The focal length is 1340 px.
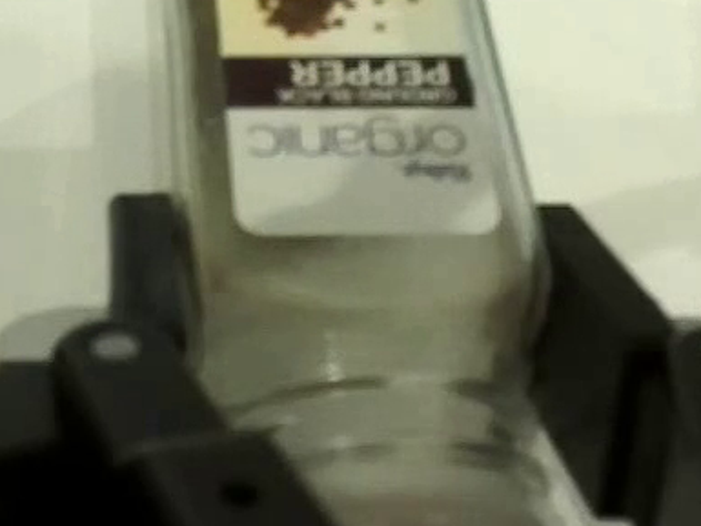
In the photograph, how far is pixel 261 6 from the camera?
0.162 m

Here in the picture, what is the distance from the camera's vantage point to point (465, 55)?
0.543 ft

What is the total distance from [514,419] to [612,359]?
0.018 m

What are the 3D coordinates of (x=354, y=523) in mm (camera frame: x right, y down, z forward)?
(0, 27, 147)

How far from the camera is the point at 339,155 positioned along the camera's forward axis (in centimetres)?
15.4

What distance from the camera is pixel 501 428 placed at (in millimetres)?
155

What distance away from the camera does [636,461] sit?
0.142 meters

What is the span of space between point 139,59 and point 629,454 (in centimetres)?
13.4

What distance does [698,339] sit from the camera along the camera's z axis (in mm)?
137

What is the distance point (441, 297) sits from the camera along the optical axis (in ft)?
0.505

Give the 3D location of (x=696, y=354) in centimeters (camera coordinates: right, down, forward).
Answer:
(3.1, 0.8, 13.4)

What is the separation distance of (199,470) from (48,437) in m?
0.024

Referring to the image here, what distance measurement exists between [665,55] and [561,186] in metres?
0.041

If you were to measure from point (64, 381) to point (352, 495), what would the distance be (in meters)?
0.040

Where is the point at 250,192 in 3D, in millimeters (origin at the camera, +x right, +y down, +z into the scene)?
(-11, -8, 150)

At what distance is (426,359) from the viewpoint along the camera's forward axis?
0.154m

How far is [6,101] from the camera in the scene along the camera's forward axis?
235mm
